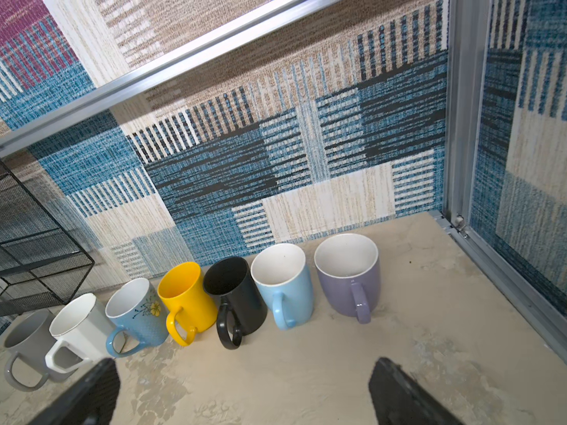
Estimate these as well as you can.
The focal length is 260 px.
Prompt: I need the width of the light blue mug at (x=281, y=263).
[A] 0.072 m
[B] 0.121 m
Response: [A]

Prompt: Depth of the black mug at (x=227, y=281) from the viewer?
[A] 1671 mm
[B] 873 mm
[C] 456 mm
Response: [C]

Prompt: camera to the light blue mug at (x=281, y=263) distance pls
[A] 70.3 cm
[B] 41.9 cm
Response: [B]

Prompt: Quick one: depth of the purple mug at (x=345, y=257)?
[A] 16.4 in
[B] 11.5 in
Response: [A]

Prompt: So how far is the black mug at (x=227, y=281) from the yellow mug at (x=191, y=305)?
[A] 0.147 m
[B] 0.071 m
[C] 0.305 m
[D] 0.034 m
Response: [B]

